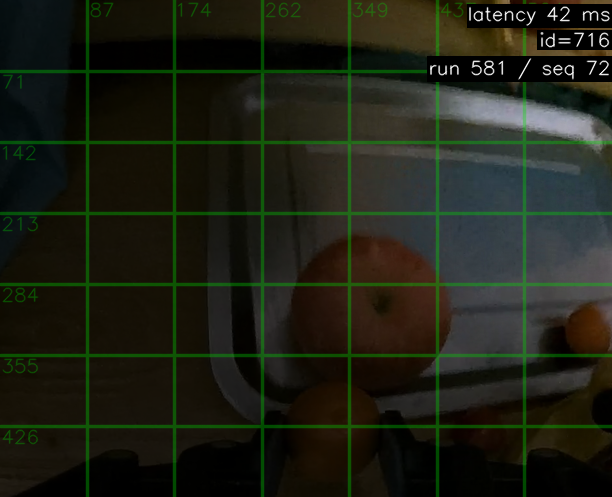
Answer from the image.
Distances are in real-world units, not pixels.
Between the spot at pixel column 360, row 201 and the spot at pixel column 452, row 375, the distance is 10 cm.
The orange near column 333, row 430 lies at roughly 13 cm from the camera.
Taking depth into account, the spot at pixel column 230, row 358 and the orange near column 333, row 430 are 7 cm apart.
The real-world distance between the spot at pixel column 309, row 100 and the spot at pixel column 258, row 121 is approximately 3 cm.
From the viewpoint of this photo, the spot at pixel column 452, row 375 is 22 cm away.
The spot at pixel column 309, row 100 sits 28 cm from the camera.
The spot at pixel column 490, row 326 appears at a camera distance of 23 cm.
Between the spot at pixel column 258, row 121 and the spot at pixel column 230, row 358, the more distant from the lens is the spot at pixel column 258, row 121.
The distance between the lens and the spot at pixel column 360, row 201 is 26 cm.
